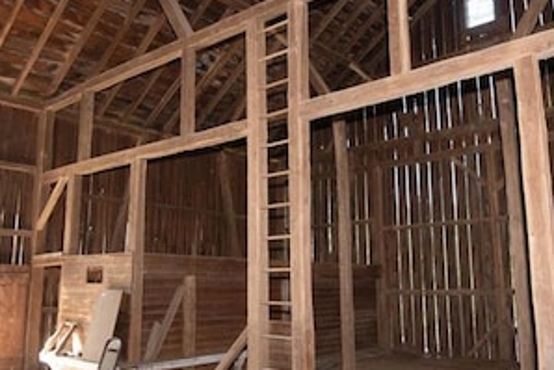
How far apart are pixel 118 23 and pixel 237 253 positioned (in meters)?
7.13

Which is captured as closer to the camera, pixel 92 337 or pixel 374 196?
pixel 92 337

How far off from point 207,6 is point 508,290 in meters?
8.75

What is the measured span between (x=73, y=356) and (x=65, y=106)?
5.79 meters

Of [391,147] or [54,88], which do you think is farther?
[391,147]

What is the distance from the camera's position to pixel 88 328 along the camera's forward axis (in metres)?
9.56

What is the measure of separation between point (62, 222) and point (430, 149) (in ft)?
29.3

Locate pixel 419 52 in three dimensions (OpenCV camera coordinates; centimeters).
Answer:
(379, -347, 1426)

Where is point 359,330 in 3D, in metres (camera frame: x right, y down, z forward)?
(2.03, 3.55, 12.88)

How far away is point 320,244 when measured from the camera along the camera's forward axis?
50.5ft

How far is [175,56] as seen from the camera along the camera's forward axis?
9492mm

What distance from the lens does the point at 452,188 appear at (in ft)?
42.1

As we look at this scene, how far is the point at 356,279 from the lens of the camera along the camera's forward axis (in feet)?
42.2

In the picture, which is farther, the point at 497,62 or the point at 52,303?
the point at 52,303

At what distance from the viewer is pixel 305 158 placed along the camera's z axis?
7048mm

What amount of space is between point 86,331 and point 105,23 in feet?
19.7

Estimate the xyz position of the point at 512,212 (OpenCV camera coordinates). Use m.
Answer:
(3.54, 0.43, 7.94)

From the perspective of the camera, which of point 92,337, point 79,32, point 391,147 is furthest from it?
point 391,147

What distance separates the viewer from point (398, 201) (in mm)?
13818

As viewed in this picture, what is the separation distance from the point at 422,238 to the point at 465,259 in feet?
3.95

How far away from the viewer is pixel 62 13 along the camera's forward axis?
10.5 m

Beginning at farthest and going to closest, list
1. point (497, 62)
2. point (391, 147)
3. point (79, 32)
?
point (391, 147) → point (79, 32) → point (497, 62)

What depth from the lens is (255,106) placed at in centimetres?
769
